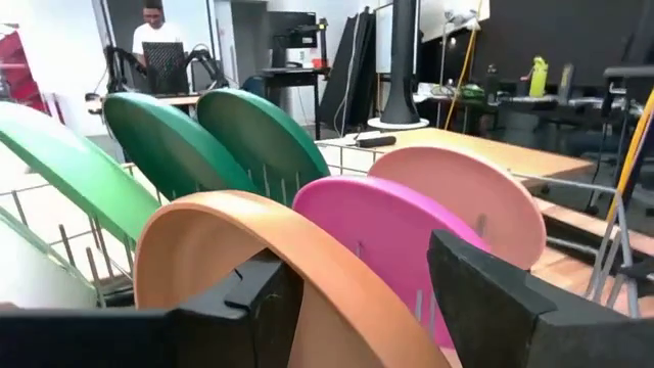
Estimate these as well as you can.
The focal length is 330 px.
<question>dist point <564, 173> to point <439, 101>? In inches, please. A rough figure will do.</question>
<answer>approximately 64 in</answer>
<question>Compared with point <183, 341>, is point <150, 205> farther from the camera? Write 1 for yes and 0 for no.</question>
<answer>1</answer>
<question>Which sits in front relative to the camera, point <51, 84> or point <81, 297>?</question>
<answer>point <81, 297></answer>
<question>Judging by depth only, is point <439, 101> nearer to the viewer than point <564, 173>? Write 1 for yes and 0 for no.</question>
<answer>0</answer>
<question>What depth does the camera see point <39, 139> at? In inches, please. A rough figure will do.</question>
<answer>approximately 9 in</answer>
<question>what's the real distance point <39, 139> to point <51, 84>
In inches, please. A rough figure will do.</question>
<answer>approximately 239 in</answer>
